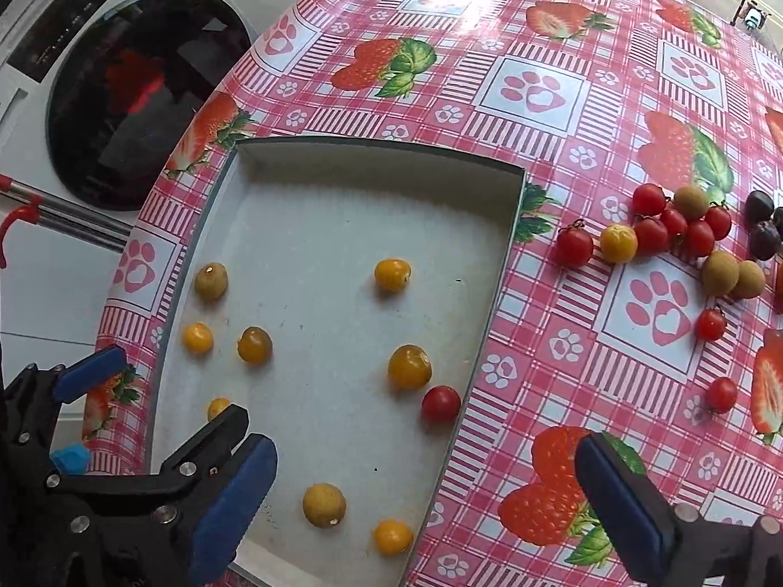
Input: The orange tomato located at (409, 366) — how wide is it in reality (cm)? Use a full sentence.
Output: Width-wise, the orange tomato located at (409, 366) comes in at 2.4 centimetres.
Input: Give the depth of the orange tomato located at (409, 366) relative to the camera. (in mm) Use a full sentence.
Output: The z-distance from the camera to the orange tomato located at (409, 366) is 190 millimetres.
